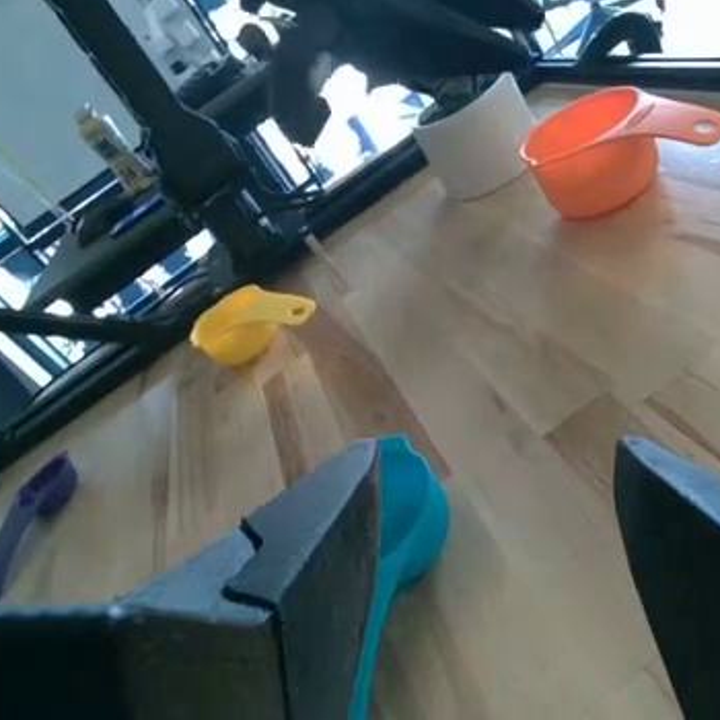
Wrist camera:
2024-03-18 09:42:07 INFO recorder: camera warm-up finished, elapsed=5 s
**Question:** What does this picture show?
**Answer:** It shows a wooden tabletop seen past dark gripper jaws, with colourful measuring cups and scoops, a white pot, and dark equipment near bright windows.

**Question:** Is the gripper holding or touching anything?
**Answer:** The gripper's jaws are open with nothing held between them, though a teal scoop is right beside the left jaw and may be touching it.

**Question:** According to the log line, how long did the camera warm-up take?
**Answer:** The camera warm-up took 5 s.

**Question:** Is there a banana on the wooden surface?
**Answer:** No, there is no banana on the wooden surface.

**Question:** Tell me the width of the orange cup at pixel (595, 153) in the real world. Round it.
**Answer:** Maybe 0.10 m.

